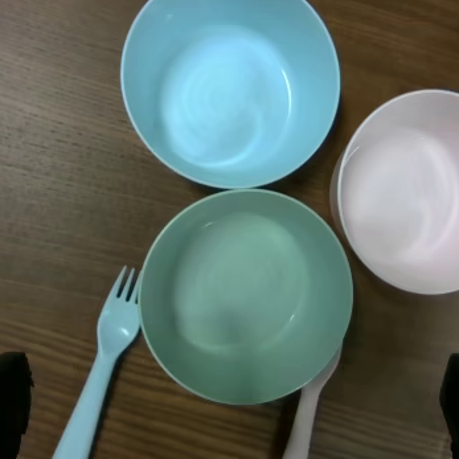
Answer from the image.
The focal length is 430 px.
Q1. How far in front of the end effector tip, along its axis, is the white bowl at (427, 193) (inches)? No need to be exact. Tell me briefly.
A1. 8 inches.

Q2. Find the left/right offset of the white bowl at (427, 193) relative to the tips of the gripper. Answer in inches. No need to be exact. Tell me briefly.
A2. Around 5 inches right.

